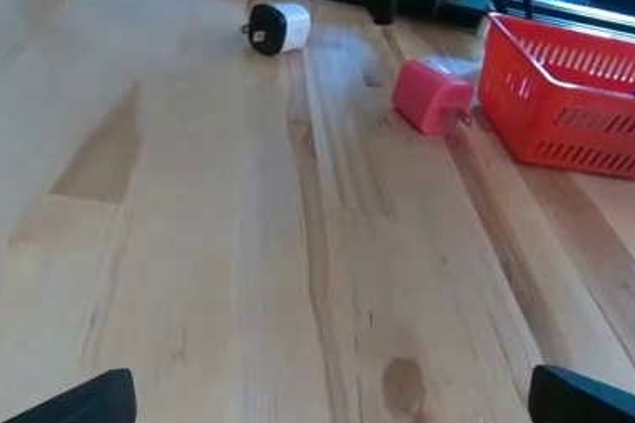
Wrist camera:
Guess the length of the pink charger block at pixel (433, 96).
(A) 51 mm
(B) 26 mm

(A) 51 mm

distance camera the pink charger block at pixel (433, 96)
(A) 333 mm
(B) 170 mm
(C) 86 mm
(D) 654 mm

(A) 333 mm

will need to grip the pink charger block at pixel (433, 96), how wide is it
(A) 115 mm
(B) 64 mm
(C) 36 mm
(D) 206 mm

(C) 36 mm

